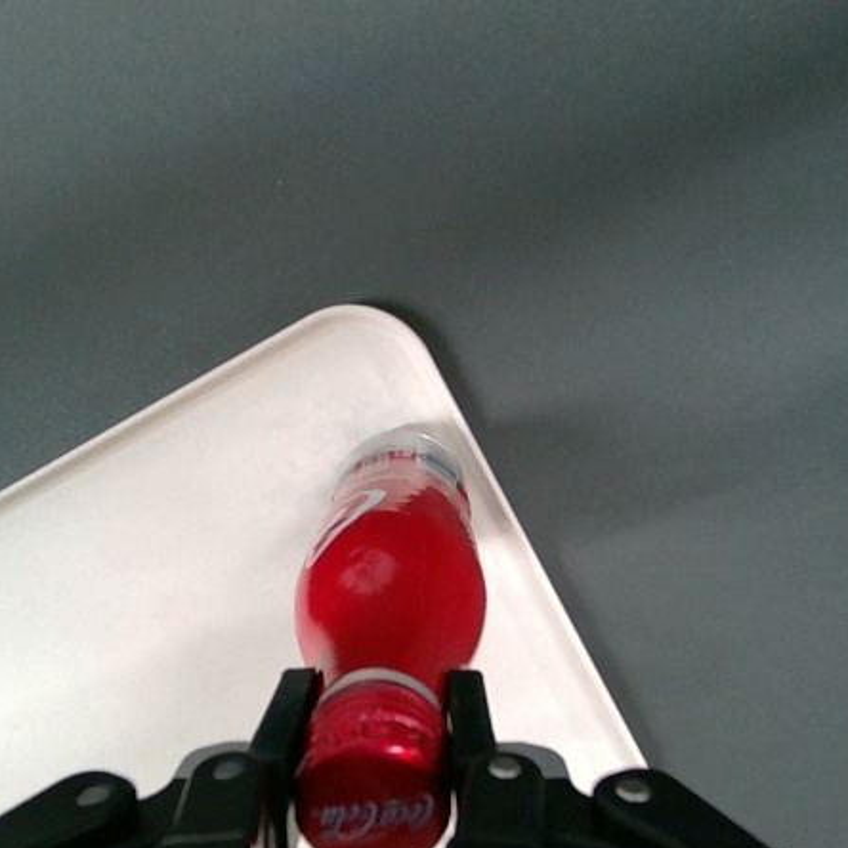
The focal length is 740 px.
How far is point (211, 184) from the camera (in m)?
0.286
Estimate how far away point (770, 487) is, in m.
0.300
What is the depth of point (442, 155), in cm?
28.1
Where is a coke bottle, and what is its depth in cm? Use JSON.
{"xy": [386, 583], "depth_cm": 16.9}
